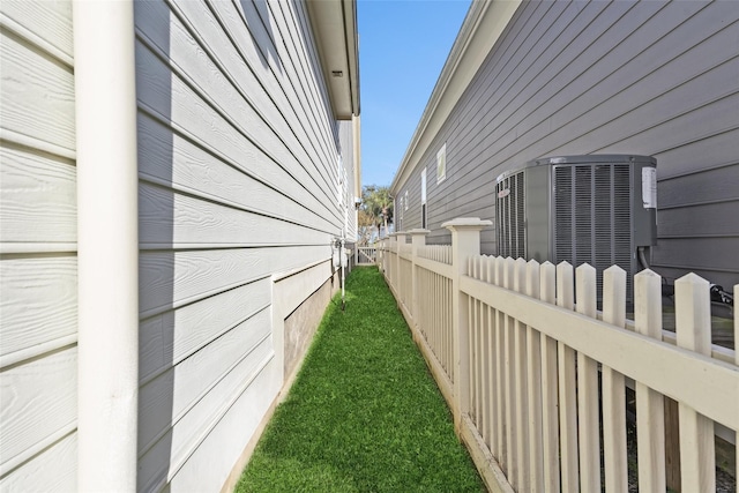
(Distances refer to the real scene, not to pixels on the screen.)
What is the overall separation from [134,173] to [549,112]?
12.8 feet

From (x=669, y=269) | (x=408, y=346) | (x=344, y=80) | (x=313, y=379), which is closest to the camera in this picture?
(x=669, y=269)

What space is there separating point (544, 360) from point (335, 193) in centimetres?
682

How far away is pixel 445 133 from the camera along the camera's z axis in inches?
320

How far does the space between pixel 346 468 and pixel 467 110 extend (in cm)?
598

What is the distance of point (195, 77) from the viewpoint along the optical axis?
1.46 m

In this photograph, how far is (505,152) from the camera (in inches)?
190

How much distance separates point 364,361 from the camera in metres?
3.54

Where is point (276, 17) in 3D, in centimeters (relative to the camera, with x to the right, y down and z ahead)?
(-67, -166, 272)

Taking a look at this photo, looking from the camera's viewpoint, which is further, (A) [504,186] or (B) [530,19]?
(B) [530,19]

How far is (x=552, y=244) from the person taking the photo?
2.28 m

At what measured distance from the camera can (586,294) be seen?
1115 millimetres

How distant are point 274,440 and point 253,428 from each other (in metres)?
0.18

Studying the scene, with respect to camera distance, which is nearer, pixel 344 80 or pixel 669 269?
pixel 669 269

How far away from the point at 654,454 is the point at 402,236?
5.09 metres

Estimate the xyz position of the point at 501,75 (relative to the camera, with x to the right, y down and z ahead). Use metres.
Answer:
(1.76, -2.28, 5.00)

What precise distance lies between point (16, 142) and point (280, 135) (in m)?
2.12

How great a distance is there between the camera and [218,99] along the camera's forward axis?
65.7 inches

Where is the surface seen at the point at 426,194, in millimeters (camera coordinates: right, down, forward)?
(1577, -1434, 10344)

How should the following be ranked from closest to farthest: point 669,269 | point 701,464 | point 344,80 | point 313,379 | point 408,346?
point 701,464 < point 669,269 < point 313,379 < point 408,346 < point 344,80

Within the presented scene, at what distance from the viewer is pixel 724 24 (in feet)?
6.55

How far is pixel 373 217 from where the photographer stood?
43.5 metres
